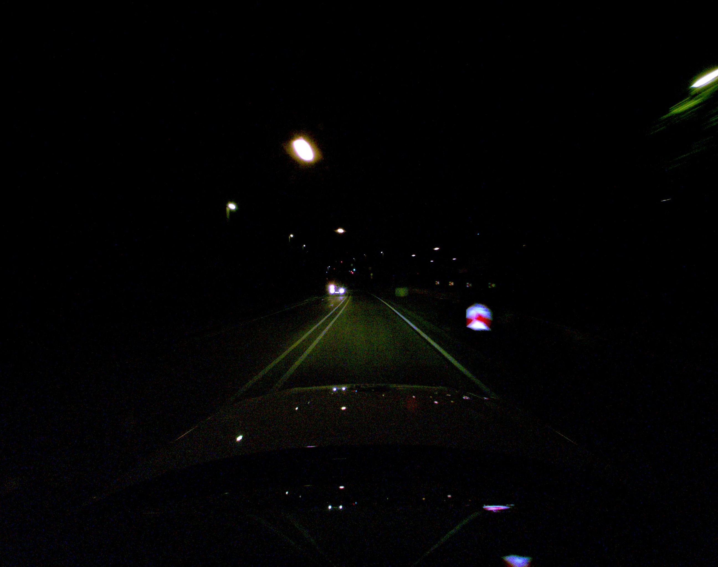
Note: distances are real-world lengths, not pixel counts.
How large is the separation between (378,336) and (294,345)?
2444 millimetres

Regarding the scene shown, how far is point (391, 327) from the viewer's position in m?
9.46

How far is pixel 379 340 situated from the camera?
288 inches

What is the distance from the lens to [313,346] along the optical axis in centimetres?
676

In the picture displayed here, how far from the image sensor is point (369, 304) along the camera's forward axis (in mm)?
19908

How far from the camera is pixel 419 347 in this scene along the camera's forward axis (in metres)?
6.46

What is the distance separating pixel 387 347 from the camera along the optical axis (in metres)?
6.42

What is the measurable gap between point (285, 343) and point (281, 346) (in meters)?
0.33

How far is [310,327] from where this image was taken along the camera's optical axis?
9730 millimetres

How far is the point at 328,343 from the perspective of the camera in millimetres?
7011

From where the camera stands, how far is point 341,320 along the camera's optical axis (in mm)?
11393

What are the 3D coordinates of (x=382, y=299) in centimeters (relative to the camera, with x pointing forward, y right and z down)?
(2607, 184, 168)

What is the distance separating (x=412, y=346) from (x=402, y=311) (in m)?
8.04

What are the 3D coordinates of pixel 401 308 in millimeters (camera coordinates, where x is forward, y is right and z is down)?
(15761, 2190, 1555)

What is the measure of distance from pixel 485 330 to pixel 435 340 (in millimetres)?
1260

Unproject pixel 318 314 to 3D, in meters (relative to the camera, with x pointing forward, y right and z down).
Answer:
(13.68, -2.34, 1.65)

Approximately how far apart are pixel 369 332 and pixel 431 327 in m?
2.03
